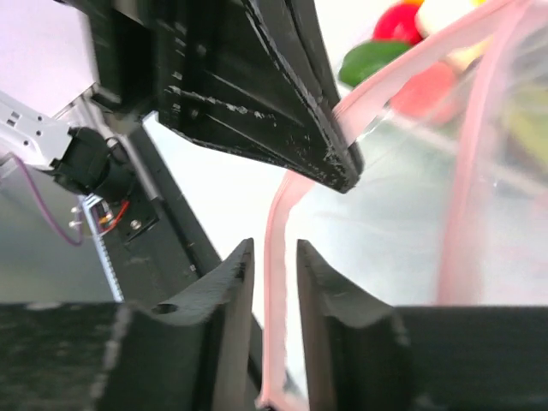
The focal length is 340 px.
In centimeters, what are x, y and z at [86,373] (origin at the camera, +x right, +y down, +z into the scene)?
(-1.6, 1.5, 3.0)

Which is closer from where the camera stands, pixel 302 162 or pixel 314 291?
pixel 314 291

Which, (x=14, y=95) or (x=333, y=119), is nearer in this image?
(x=333, y=119)

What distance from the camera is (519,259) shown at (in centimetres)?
32.8

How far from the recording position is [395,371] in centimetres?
3.5

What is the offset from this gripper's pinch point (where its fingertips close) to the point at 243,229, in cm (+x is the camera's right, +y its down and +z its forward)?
(-3.3, 2.0, 33.2)

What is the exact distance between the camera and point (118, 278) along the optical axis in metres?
0.52

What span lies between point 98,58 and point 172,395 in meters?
0.11

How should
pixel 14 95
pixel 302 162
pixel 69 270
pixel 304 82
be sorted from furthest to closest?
1. pixel 14 95
2. pixel 69 270
3. pixel 302 162
4. pixel 304 82

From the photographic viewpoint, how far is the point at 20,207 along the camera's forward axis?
2.226ft

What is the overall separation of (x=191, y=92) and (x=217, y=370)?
97 mm

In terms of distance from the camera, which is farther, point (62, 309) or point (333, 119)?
point (333, 119)

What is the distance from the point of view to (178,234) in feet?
1.70

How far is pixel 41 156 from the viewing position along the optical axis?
0.42 metres

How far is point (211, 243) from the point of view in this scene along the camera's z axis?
49.3 cm

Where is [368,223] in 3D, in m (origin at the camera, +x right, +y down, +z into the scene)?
(0.128, 0.025, 0.417)

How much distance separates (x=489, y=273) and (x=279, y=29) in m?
0.35

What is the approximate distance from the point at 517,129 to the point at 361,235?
198 millimetres

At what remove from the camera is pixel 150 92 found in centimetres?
12.9

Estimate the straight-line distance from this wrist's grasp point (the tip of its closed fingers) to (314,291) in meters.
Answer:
0.06

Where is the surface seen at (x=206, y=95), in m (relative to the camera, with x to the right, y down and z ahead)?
(-0.023, -0.042, 0.128)

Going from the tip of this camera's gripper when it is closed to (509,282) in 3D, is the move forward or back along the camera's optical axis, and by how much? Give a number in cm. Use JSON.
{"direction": "forward", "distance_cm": 17.3}

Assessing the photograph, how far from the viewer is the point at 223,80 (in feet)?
0.40

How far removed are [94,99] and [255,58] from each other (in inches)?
2.39

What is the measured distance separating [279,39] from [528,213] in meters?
0.37

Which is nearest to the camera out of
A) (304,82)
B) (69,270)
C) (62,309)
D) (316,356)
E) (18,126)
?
(62,309)

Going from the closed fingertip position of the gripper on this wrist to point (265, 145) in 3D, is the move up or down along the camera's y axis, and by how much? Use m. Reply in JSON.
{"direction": "up", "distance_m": 0.041}
